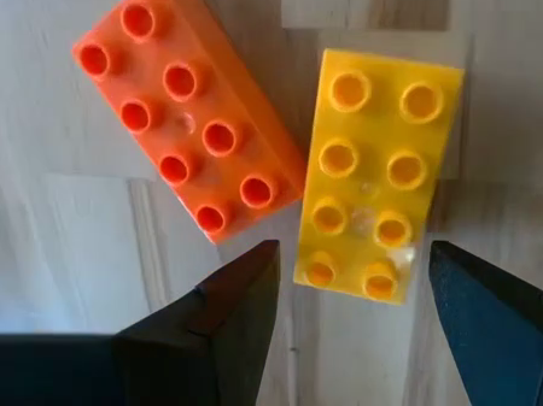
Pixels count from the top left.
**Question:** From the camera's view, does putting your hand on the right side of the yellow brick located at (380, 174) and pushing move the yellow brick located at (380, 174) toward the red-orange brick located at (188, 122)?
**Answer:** yes

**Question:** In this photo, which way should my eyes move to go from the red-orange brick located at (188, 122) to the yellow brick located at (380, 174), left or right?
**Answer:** right

